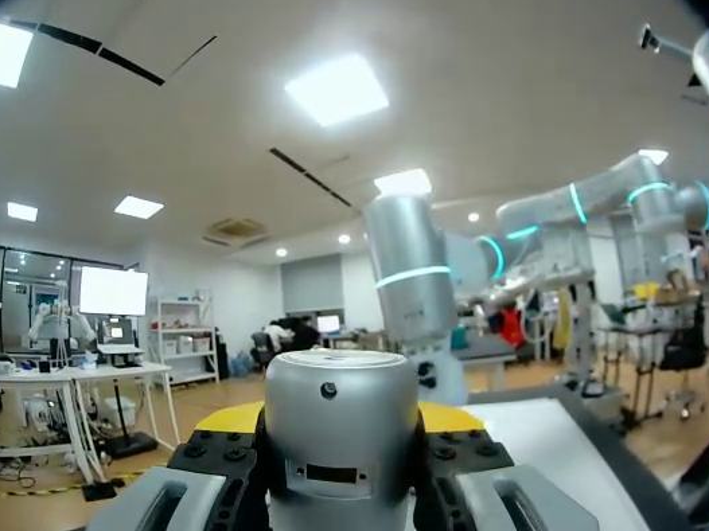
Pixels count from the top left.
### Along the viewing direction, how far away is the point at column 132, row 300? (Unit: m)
Roughly 1.76 metres

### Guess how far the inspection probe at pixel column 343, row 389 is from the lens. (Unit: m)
Roughly 0.07 metres

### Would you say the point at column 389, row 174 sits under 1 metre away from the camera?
No

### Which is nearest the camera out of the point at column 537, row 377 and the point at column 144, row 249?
The point at column 537, row 377

